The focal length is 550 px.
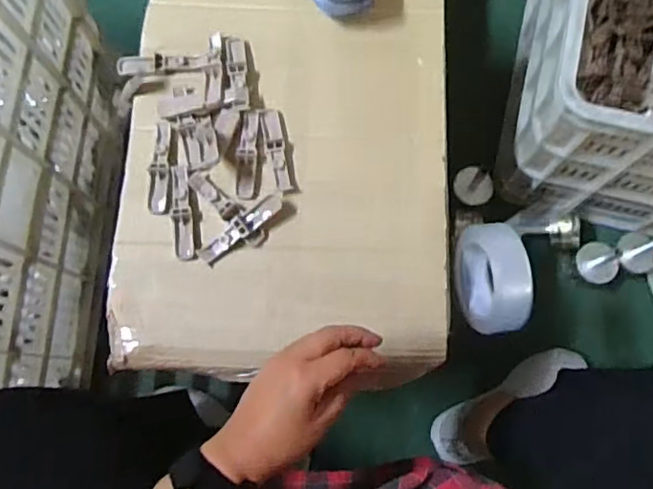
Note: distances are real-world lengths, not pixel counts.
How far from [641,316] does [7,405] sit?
0.833 m

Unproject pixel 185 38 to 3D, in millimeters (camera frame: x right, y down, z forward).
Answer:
(-161, -236, 638)

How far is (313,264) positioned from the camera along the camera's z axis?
57.8cm

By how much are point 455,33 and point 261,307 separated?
25.82 inches

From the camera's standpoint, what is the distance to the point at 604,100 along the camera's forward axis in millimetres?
829

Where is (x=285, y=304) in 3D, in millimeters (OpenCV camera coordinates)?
(-42, 61, 566)

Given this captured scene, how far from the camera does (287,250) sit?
579 mm

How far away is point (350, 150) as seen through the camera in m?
0.607

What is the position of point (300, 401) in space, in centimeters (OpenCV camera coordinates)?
(-1.9, 11.5, 40.7)

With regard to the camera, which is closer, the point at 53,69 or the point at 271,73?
the point at 271,73

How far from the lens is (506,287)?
528 mm

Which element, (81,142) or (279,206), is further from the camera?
(81,142)

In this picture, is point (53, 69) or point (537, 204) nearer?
point (53, 69)

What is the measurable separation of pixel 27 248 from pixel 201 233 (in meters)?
0.248

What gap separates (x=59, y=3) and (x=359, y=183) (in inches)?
17.90

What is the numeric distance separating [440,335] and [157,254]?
300 mm

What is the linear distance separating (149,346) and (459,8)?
785 mm

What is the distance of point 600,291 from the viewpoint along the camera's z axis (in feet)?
2.767

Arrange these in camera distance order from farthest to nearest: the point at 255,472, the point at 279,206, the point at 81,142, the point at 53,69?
1. the point at 81,142
2. the point at 53,69
3. the point at 279,206
4. the point at 255,472

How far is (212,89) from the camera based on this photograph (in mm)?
604

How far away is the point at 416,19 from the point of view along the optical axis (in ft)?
2.091

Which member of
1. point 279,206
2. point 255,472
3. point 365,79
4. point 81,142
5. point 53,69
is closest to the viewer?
point 255,472

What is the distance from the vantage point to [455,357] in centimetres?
81.8
